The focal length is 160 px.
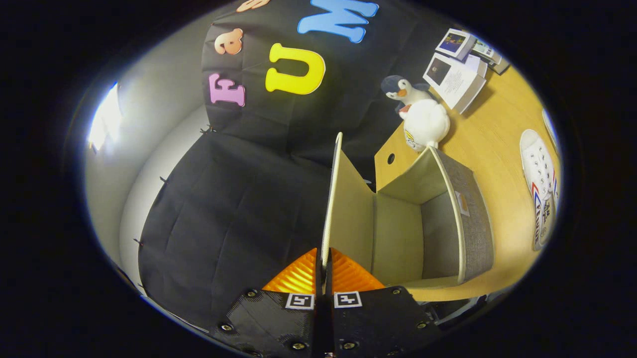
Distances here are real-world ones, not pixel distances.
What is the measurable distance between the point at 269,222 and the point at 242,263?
31.7 centimetres

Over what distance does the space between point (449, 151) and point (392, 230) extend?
0.308m

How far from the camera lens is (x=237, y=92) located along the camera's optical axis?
0.769 meters

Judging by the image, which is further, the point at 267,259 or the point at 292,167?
the point at 292,167

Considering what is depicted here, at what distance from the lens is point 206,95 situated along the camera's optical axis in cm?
79.0

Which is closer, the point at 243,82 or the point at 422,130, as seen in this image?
the point at 422,130

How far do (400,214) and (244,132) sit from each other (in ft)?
3.934

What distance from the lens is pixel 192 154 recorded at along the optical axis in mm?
938

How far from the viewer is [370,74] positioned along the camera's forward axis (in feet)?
1.825

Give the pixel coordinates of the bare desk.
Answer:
(497, 148)

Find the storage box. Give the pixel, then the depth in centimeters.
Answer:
[448,219], 28.7 centimeters

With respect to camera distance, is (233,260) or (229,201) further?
(229,201)

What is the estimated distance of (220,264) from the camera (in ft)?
2.170

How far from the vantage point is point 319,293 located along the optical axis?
2.93 inches

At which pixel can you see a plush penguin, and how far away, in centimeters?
[422,117], 36.2 centimeters

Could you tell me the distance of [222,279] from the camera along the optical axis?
618mm

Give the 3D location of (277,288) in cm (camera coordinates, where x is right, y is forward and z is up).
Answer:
(-2.8, 7.7, -7.2)

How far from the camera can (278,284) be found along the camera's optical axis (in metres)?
0.082

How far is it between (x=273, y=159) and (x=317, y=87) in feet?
2.052

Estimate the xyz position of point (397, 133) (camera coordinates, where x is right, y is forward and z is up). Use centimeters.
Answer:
(36.7, 71.2, 29.7)
